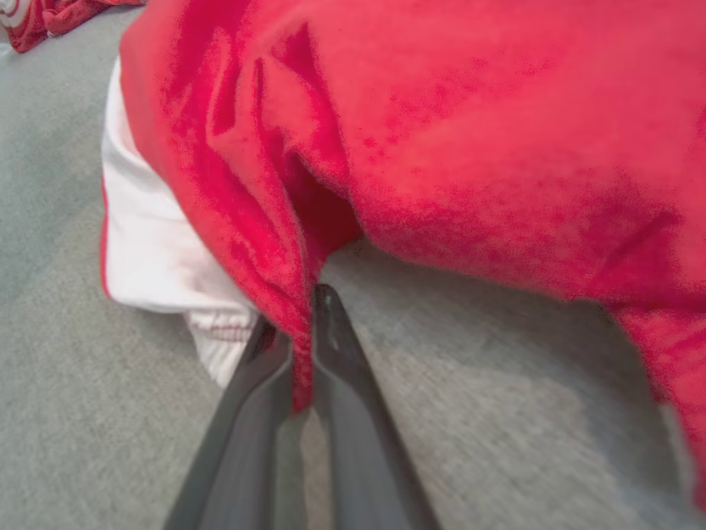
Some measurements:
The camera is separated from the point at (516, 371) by 91mm.
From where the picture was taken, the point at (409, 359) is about 96mm away.
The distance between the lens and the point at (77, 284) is 130mm.
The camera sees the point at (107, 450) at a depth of 96mm.
